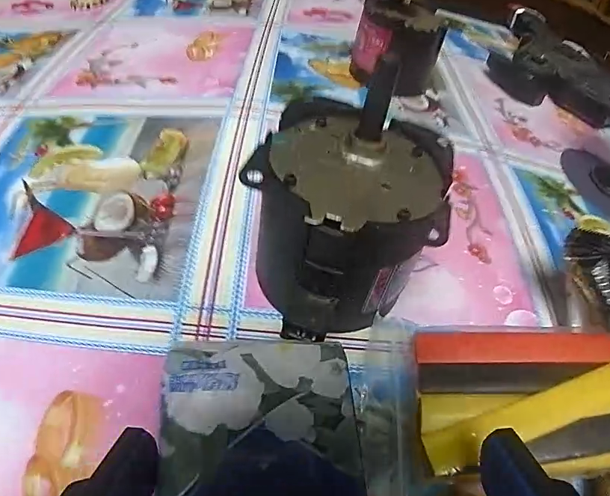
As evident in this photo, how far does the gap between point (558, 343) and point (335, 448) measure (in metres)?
0.09

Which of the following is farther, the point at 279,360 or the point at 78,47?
the point at 78,47

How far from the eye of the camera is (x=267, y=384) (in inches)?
4.83

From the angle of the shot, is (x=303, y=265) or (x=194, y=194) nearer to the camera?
(x=303, y=265)

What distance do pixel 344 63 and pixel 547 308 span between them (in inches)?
8.80

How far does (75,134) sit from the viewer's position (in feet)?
0.75

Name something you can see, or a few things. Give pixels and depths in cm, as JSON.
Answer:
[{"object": "small tissue pack", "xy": [263, 461], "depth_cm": 10.7}, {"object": "black motor", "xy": [353, 222], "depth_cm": 12.7}]

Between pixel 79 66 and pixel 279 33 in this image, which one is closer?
pixel 79 66

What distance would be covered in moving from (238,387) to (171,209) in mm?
102

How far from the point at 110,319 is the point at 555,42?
468 millimetres

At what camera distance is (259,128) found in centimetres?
24.6

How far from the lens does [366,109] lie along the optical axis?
0.14 m

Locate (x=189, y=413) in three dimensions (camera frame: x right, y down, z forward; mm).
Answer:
(-32, 44, 116)

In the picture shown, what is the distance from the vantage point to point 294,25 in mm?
360

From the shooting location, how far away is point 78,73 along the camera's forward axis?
0.28m

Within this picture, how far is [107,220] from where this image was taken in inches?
7.45

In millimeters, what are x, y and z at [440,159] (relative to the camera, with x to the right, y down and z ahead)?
(45, -31, 149)

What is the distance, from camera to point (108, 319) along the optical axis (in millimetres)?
158
